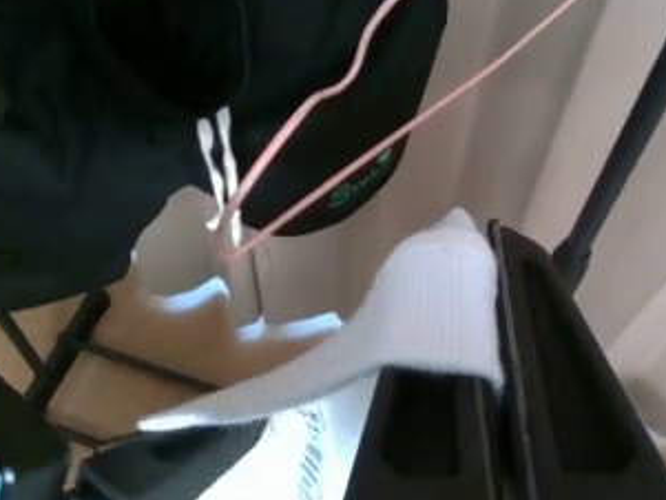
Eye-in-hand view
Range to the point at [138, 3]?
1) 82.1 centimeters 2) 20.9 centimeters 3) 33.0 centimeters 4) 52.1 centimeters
4
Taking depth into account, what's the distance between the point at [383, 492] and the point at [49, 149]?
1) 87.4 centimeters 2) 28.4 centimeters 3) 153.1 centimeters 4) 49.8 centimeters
4
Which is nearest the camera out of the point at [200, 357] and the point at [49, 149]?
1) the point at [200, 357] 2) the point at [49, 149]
2
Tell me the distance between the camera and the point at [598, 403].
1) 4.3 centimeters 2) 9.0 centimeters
2
